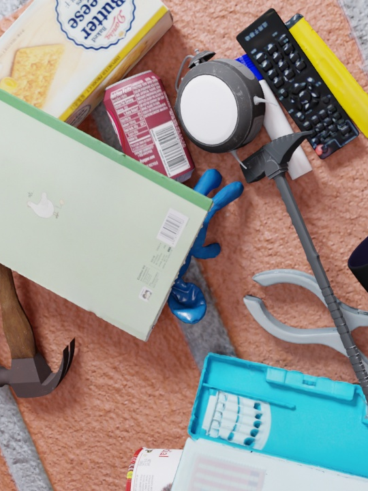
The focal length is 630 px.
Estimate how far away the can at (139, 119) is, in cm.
64.2
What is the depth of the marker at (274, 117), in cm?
63.4
